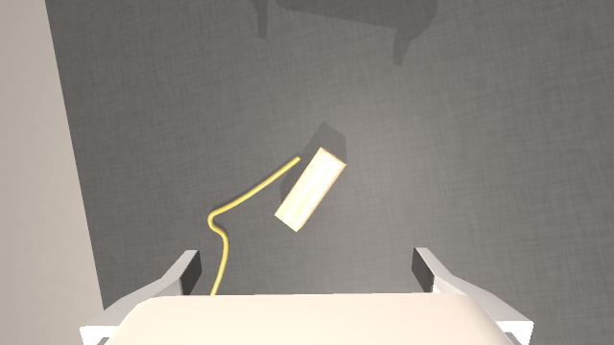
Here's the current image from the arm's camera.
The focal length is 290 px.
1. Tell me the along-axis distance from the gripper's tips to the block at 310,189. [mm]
108 millimeters ahead.
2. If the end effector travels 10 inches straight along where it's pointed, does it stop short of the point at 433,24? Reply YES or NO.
NO
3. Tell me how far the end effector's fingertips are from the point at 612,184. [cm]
Something like 23.4 centimeters.
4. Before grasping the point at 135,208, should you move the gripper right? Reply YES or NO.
NO
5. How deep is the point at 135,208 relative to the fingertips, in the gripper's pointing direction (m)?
0.171 meters in the pointing direction.
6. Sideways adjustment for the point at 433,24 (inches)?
Best guess: 4.0 inches right.
